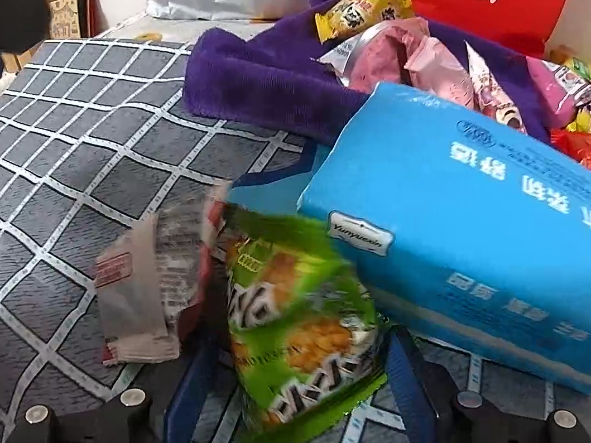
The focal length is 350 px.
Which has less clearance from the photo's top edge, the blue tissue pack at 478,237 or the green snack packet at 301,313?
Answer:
the blue tissue pack
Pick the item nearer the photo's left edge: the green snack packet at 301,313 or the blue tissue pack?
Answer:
the green snack packet
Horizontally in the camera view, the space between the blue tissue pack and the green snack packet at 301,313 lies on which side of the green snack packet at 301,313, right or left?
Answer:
right
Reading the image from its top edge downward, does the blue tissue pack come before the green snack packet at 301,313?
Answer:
yes
